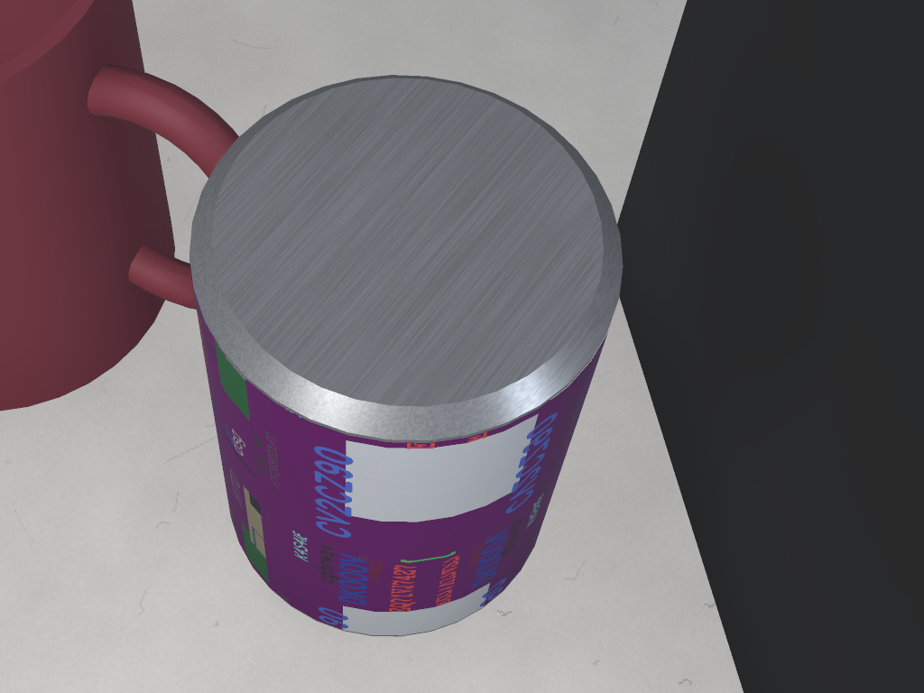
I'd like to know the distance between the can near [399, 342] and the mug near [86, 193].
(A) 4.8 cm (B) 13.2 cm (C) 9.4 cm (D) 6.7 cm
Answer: (C)
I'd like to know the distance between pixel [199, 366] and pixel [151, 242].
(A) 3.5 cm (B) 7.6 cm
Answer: (A)
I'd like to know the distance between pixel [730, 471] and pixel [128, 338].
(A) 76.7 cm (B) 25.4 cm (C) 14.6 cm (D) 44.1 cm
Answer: (C)
